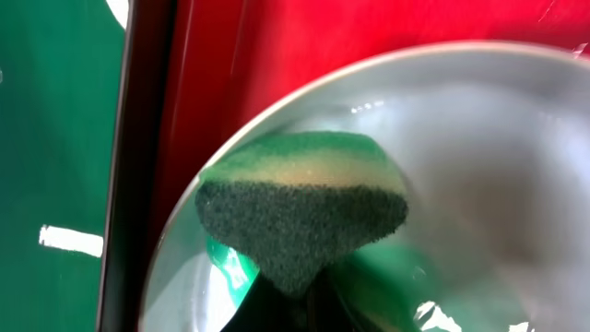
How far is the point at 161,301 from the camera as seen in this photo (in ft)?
0.295

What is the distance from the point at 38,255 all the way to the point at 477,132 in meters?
0.148

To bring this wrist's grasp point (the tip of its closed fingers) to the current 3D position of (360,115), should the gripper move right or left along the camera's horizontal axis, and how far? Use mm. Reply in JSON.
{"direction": "right", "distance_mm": 19}

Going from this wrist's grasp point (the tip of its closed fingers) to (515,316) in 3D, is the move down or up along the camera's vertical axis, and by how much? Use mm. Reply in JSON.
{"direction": "down", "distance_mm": 18}

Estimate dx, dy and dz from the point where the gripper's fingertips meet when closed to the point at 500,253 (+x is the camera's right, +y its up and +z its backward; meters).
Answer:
(0.067, 0.006, -0.001)

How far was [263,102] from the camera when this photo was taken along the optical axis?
89 mm

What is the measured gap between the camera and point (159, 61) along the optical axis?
8.0 centimetres

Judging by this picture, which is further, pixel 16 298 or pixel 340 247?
pixel 16 298

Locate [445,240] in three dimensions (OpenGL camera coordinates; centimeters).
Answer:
(4.8, -2.4, -9.6)

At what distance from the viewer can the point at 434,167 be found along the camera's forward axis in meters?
0.089

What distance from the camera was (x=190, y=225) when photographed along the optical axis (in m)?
0.085

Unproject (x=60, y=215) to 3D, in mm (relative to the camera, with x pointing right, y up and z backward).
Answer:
(-79, -16, -99)

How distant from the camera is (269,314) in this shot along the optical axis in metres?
0.066

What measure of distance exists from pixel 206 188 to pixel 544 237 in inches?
4.07

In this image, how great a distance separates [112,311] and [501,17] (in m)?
0.146

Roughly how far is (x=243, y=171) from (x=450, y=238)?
0.070 m

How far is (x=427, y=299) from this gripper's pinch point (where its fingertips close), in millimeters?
47

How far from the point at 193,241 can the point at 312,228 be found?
0.039 m

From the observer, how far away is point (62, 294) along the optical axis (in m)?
0.105

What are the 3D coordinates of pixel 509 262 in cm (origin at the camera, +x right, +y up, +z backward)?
(6.9, -3.1, -9.6)

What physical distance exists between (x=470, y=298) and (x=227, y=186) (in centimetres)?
9.0

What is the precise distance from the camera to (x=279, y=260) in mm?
71

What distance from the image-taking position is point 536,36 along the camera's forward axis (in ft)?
0.296

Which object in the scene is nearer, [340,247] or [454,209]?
[340,247]
